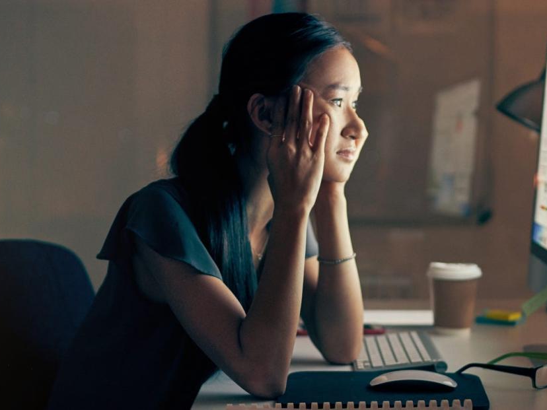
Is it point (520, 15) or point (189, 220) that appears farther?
point (520, 15)

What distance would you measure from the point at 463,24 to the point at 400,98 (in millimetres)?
358

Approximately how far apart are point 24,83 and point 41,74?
5 cm

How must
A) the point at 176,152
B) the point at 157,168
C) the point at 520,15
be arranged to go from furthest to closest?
the point at 520,15
the point at 157,168
the point at 176,152

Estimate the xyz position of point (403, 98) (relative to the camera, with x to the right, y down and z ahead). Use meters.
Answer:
(0.48, -0.39, 2.65)

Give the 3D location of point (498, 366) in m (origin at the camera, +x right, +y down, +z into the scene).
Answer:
(0.32, 0.23, 1.01)

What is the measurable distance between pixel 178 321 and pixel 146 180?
3.75 ft

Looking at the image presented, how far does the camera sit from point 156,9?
2.14m

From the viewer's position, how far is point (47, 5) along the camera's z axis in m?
2.12

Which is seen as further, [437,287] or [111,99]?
[111,99]

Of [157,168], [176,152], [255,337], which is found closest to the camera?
[255,337]

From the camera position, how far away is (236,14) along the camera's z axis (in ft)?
7.36

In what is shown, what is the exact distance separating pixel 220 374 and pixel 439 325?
0.49 m

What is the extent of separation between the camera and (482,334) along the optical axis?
1.38m

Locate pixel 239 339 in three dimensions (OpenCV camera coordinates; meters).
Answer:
(-0.05, 0.18, 0.98)

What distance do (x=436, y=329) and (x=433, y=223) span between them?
52.1 inches

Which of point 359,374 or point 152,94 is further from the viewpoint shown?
point 152,94

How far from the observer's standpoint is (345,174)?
1.27m

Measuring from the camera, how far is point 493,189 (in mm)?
2672

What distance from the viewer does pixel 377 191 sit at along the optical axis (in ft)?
8.77

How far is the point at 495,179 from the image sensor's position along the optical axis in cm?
267

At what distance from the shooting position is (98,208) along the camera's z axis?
7.15 feet

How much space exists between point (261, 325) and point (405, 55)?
189 centimetres
